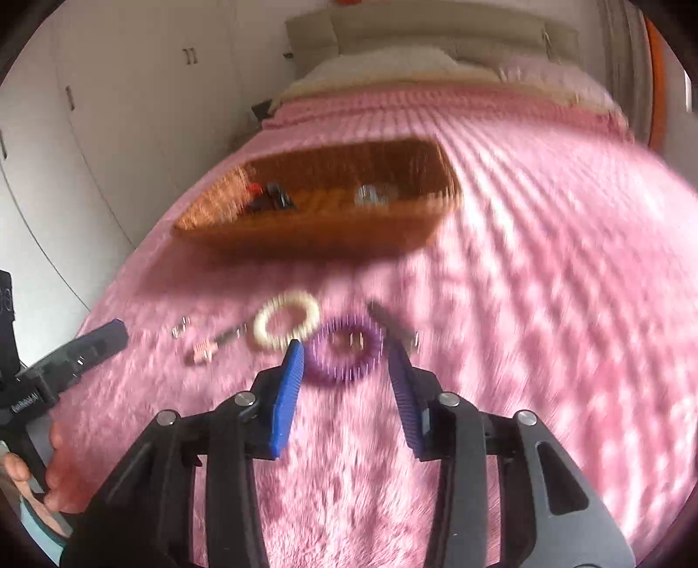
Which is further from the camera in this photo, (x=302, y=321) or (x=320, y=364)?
(x=302, y=321)

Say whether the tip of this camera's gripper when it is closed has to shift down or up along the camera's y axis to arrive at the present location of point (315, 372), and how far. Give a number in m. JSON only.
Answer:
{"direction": "down", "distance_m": 0.022}

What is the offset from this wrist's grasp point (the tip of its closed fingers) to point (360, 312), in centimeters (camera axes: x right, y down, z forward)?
(0.8, -1.5, 7.3)

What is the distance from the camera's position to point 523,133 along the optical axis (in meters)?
0.464

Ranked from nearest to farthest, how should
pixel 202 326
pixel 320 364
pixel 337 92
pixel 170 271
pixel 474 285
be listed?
pixel 320 364 < pixel 474 285 < pixel 202 326 < pixel 170 271 < pixel 337 92

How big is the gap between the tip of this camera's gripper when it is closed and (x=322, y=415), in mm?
53

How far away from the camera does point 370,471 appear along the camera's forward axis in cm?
12.4

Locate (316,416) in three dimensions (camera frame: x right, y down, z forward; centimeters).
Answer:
(-1.9, 8.2, 15.3)

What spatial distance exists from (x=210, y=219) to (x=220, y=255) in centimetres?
5.6

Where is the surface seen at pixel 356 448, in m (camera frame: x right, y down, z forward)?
(0.005, 0.094, 0.135)

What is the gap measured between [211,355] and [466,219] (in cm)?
27.3

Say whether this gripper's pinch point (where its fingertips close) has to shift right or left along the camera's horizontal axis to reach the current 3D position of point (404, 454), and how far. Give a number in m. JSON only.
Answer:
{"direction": "right", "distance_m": 0.030}

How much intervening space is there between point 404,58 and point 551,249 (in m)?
1.093

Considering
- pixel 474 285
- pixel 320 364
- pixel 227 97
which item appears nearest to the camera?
pixel 320 364

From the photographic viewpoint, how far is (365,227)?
0.197m

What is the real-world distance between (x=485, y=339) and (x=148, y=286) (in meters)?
0.382

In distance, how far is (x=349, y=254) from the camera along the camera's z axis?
24.0 centimetres

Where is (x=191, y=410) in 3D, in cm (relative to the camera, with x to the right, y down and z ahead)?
(-11.9, 9.6, 16.3)

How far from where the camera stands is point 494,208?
0.866 ft

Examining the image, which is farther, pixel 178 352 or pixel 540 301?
pixel 178 352

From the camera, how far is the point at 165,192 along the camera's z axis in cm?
106.3

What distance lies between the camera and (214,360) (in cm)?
19.4

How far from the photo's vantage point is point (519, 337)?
15.9 cm

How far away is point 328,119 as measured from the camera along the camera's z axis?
73.1cm

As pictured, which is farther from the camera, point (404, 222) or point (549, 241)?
point (549, 241)

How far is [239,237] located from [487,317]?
21.3 centimetres

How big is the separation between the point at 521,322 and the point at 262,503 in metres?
0.211
